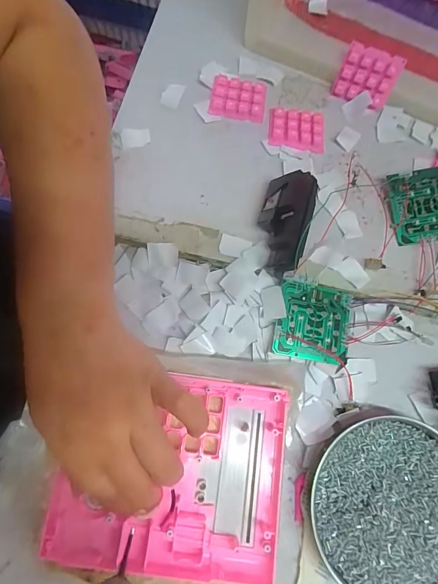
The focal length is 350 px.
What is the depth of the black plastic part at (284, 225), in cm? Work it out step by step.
Edges: (300, 170), (274, 276)
True size ≈ 9.9 cm
Size in pixels = √((300 − 274)² + (276 − 170)²) = 109 px
Distance from the camera = focal length × true size ÷ size in pixels = 350 × 9.9 ÷ 109 = 31.8 cm
